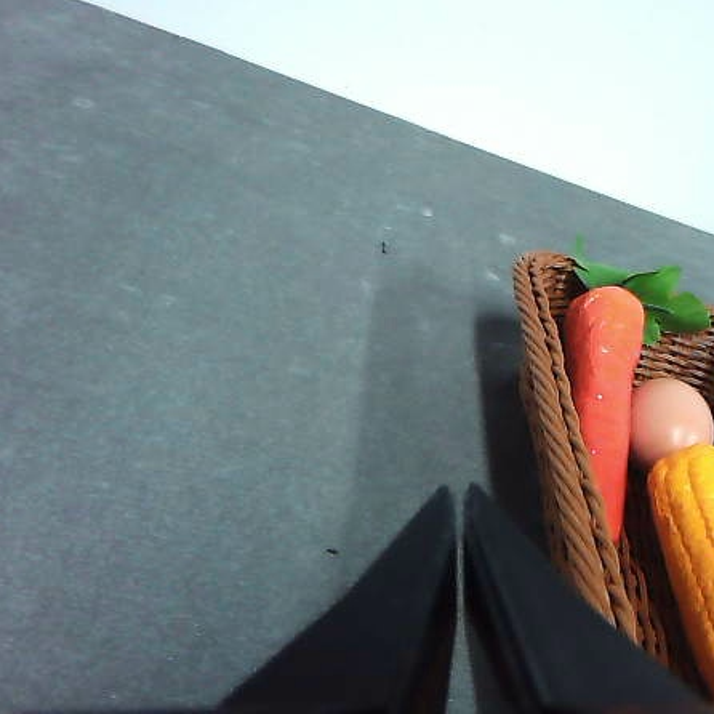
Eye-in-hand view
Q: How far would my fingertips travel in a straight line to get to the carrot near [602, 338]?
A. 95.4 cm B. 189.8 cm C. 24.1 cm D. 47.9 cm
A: C. 24.1 cm
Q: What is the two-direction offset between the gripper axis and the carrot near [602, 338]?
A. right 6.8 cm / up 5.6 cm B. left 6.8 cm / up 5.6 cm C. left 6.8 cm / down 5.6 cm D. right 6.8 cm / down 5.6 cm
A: D. right 6.8 cm / down 5.6 cm
